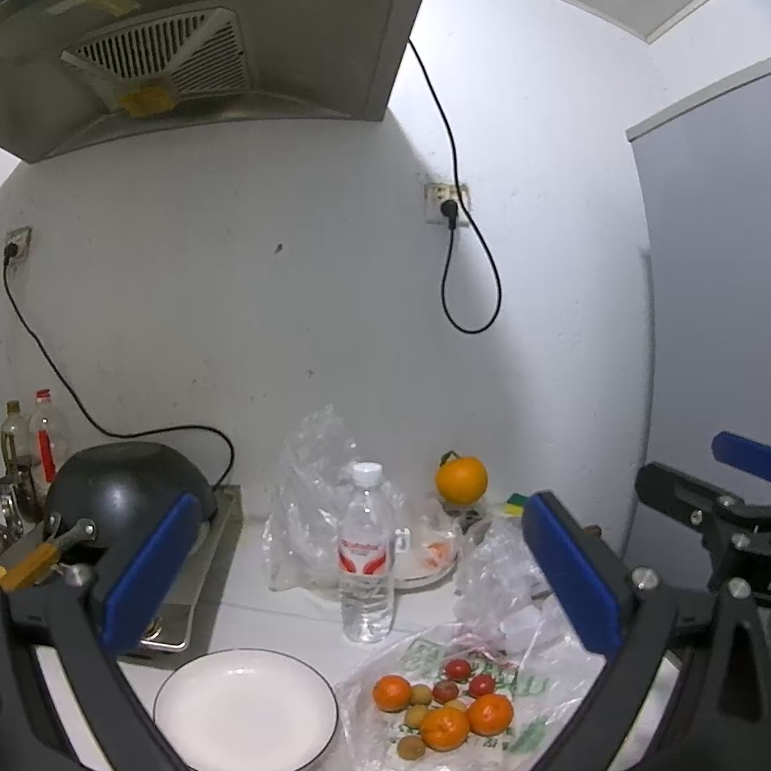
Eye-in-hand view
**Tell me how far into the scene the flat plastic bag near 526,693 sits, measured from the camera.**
Around 28.5 centimetres.

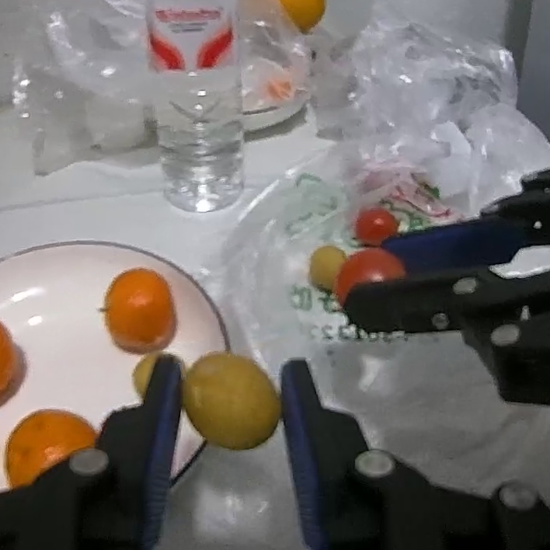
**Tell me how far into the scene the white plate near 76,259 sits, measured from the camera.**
Around 27.0 centimetres.

